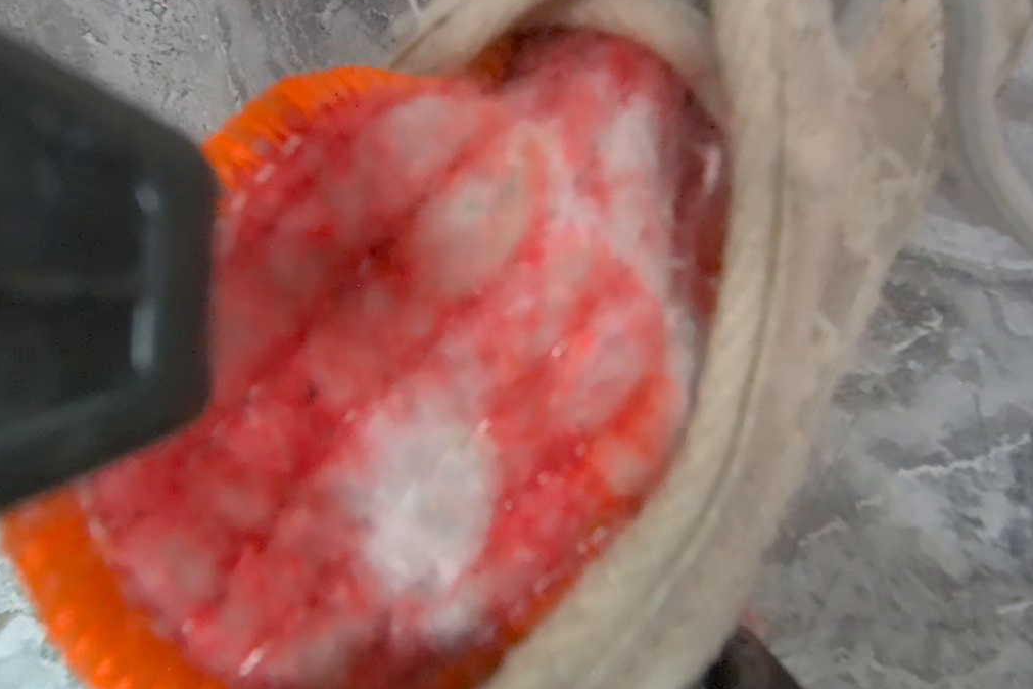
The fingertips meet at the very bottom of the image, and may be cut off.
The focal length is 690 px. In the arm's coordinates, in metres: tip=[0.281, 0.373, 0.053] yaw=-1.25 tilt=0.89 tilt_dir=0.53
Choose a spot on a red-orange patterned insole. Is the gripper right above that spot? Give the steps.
Red-orange patterned insole: at (229, 618)
Spot straight below the gripper: (532, 651)
Offset right in the picture: about -0.007 m
Offset up in the picture: about 0.008 m
Picture right, in the arm's axes = (cos(yaw), sin(yaw)) = (cos(-1.25), sin(-1.25)) = (0.315, -0.949)
Picture up, in the arm's axes = (-sin(yaw), cos(yaw)) = (0.949, 0.315)
Move = offset right * picture right + offset up * picture up = -0.007 * (0.315, -0.949) + 0.008 * (0.949, 0.315) = (0.005, 0.009) m
New position = tip + move = (0.281, 0.373) + (0.005, 0.009) = (0.286, 0.382) m
Distance to move = sqrt(0.005^2 + 0.009^2) = 0.010 m
Lined up (within 0.02 m)? 0.010 < 0.02, so yes
